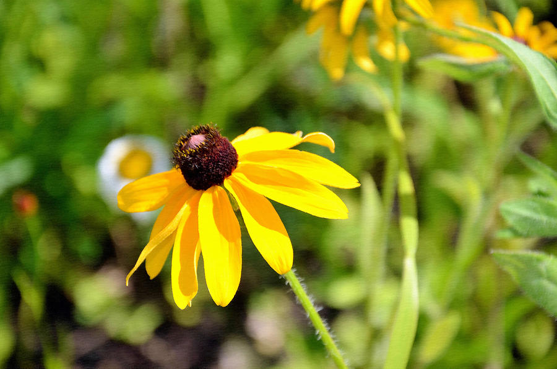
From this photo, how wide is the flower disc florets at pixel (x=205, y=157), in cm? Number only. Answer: 1.6
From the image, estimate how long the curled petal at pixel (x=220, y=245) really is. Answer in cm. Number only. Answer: 2.9
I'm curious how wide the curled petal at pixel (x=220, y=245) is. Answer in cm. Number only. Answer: 1.0
